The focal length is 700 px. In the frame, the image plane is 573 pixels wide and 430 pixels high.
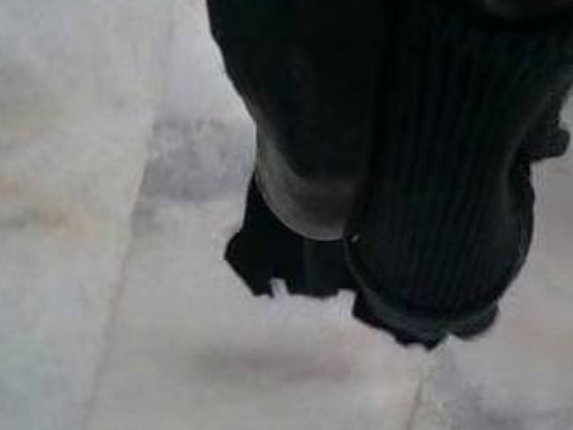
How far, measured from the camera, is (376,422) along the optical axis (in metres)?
0.693

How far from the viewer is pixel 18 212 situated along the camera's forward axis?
0.715 meters

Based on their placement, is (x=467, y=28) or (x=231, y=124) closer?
(x=467, y=28)

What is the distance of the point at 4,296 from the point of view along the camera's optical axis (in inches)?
28.89

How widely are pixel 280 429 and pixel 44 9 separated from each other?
0.460 meters

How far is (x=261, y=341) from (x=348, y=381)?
0.096 metres

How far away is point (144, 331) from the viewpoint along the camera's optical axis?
715 mm

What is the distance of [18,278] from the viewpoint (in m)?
0.728

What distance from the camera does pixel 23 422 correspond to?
0.753 meters

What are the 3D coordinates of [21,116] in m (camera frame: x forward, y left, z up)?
(0.699, 0.249, 0.092)

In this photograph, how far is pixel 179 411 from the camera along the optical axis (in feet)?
2.372

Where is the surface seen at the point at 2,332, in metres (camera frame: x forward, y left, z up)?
(0.740, 0.290, -0.122)

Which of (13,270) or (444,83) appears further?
(13,270)

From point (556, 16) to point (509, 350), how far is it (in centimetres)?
63.4

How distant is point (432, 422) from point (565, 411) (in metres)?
0.132

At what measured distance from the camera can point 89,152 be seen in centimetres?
69.4

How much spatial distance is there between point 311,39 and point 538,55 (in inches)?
1.02

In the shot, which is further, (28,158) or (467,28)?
(28,158)

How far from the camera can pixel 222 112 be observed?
0.671m

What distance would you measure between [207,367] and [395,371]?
7.50 inches

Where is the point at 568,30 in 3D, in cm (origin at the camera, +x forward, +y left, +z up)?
(7.8, -3.2, 2.1)
